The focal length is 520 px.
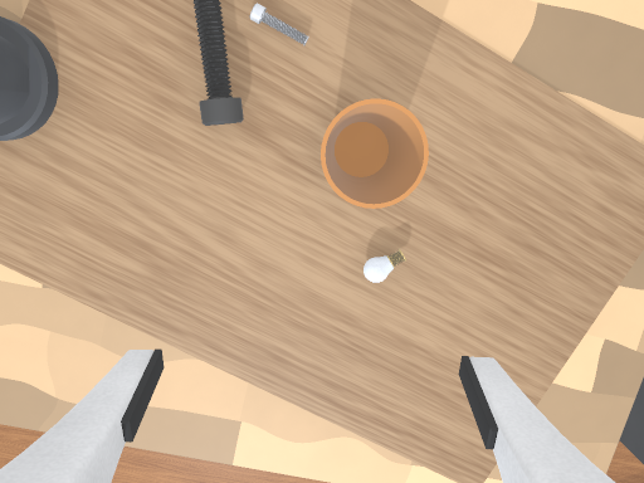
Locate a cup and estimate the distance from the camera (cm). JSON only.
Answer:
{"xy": [374, 154], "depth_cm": 41.2}

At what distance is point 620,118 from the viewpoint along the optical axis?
1.374ft

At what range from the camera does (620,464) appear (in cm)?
155.7

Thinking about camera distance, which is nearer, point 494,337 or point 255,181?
point 255,181

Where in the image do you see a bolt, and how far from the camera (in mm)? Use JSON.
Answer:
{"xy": [215, 67], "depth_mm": 376}

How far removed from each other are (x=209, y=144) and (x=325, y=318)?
17.2 cm

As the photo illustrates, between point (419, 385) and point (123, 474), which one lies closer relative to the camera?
point (419, 385)

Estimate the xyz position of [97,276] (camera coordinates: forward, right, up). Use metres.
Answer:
(0.428, -0.184, -0.028)

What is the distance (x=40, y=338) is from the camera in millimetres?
440

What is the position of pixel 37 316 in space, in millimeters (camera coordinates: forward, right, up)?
(435, -238, -62)

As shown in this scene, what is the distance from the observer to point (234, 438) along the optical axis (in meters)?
0.47

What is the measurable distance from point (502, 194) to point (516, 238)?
0.130 ft

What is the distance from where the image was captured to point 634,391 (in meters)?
0.47

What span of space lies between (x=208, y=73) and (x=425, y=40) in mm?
166

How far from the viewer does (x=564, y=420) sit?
1.560 ft

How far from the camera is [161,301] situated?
43.5 cm

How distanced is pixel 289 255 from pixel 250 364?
0.10 m

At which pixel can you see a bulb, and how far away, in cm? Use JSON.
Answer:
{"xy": [381, 267], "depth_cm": 41.6}

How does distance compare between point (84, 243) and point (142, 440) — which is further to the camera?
point (142, 440)

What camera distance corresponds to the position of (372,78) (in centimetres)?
40.3
